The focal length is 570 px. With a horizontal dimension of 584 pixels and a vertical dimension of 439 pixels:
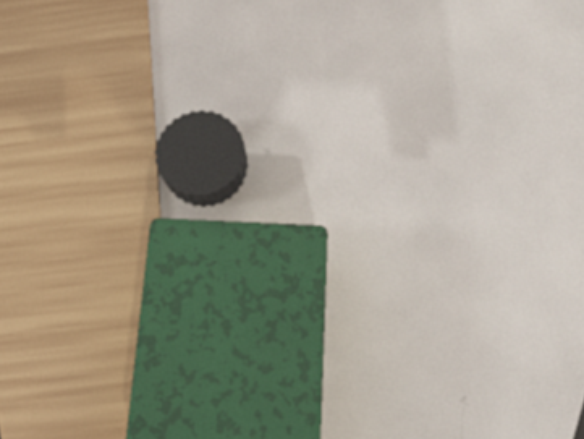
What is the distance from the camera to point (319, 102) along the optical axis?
0.721ft

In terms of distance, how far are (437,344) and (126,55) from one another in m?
0.16

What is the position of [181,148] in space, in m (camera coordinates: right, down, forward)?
(-0.039, -0.025, 0.200)

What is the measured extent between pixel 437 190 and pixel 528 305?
50 millimetres

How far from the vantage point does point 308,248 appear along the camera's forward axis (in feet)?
0.56

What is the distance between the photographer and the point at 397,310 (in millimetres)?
199

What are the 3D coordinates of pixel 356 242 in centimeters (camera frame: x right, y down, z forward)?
(2.3, 0.8, 20.5)

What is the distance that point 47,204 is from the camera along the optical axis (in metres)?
0.21

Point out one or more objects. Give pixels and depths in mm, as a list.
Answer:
- sponge [228,375]: 161 mm
- cap [203,157]: 199 mm

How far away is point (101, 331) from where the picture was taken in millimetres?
194

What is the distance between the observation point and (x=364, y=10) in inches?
9.07

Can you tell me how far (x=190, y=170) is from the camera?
0.648 feet

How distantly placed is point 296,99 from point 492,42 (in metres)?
0.08

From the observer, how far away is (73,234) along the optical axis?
8.01 inches

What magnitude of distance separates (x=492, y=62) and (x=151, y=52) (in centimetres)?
13.3
